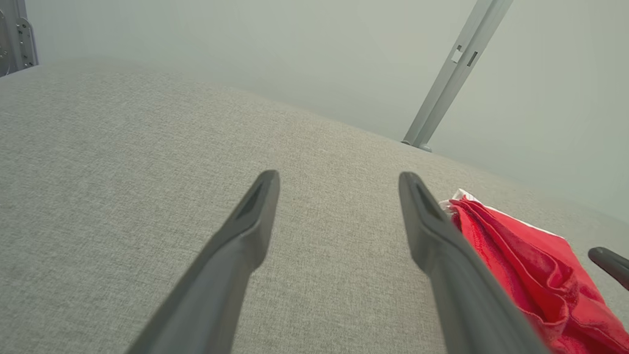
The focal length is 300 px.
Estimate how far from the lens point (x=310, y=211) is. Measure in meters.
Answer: 0.268 m.
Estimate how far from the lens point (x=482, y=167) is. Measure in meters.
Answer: 0.821 m.
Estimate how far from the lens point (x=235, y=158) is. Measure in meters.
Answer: 0.297 m.
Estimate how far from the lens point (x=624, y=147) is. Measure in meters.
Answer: 0.740 m.
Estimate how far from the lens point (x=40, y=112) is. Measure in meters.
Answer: 0.279 m.
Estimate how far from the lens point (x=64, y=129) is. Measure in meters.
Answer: 0.267 m.
